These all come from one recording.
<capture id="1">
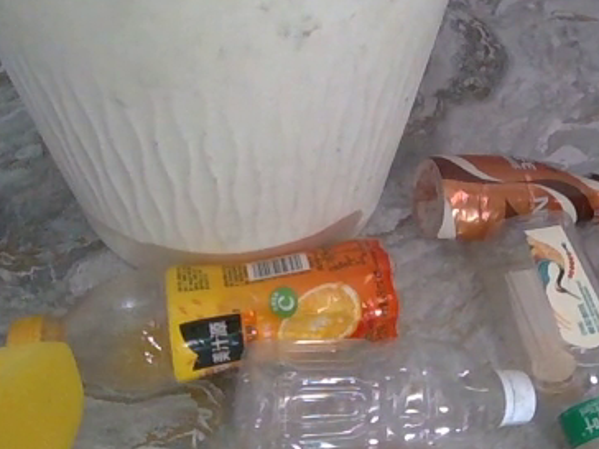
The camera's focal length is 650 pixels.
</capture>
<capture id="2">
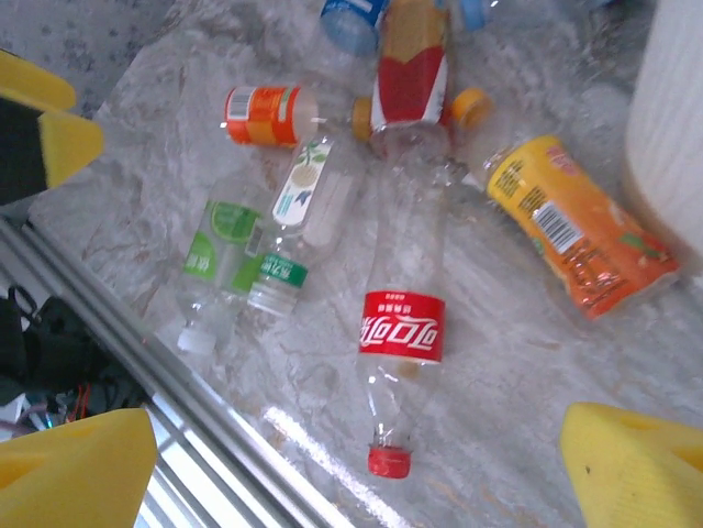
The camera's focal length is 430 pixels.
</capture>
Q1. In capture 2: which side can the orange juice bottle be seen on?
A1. right

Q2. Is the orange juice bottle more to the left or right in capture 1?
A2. left

